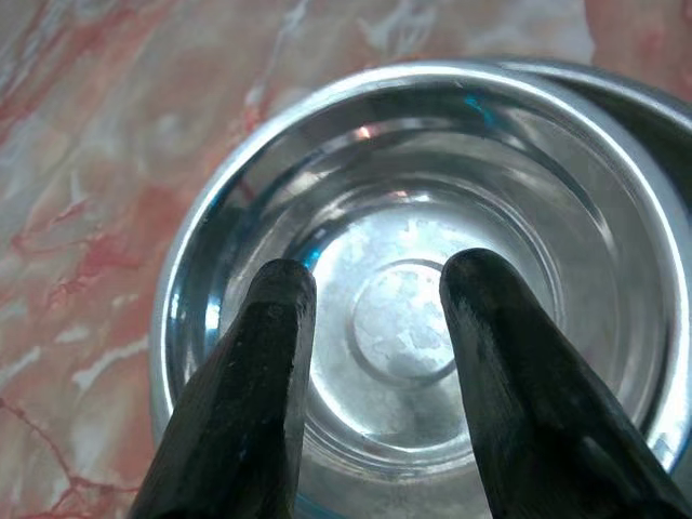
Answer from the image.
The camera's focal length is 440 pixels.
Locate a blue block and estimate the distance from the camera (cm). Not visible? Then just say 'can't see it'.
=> can't see it
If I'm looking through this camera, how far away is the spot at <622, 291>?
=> roughly 12.6 centimeters
